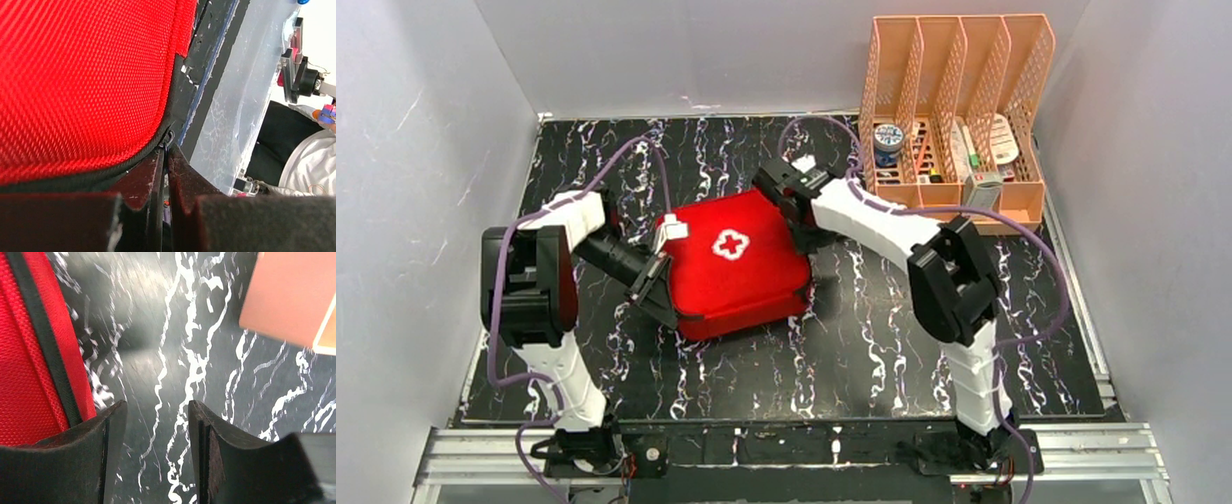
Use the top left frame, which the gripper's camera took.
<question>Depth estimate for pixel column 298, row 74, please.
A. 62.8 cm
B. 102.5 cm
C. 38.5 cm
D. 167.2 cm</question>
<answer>B</answer>
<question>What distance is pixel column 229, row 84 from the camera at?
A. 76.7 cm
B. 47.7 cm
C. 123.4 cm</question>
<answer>B</answer>
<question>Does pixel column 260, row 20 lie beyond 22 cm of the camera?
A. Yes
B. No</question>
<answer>A</answer>
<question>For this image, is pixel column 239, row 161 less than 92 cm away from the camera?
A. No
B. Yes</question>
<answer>B</answer>
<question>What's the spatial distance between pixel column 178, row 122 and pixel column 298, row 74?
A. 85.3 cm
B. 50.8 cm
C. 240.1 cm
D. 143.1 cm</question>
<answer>A</answer>
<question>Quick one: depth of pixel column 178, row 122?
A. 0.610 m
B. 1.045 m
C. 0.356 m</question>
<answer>C</answer>
